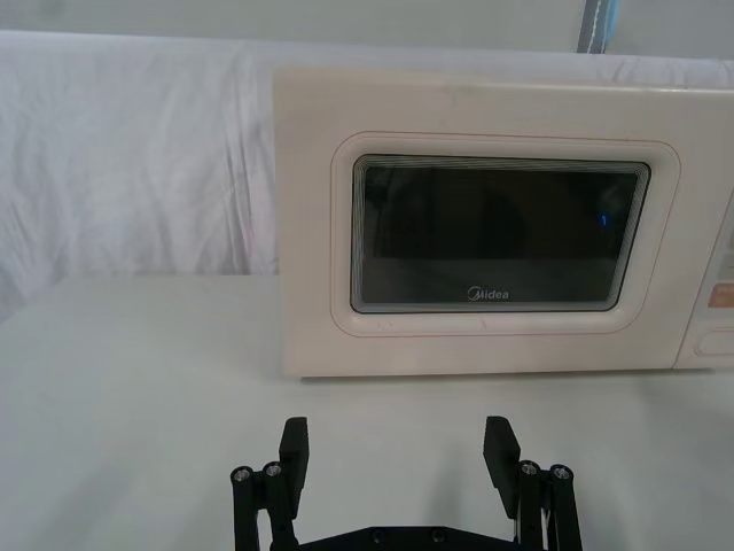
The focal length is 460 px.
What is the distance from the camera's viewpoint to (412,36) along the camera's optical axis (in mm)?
831

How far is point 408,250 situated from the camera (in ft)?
1.16

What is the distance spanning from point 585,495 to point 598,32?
854mm

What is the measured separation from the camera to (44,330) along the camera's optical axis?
482 millimetres

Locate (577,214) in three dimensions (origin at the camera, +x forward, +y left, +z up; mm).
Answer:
(355, -163, 48)

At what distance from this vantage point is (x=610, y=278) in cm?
38.0

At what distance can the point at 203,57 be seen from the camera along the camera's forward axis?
59.3 cm

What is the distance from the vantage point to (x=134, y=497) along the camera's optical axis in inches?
11.72

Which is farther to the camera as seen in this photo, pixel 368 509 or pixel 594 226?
pixel 594 226

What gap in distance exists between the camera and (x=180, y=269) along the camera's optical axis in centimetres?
68.5

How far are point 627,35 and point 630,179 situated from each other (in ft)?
2.29

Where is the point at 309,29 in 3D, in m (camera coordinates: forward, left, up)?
(0.814, 0.110, 0.445)

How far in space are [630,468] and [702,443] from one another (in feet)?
0.24

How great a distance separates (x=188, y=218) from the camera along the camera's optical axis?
0.66 m

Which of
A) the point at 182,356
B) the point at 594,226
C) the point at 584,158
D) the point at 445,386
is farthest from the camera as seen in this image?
the point at 182,356

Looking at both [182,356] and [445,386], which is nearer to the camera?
[445,386]

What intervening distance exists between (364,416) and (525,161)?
0.23m

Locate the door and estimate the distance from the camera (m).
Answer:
(499, 235), 0.357 m
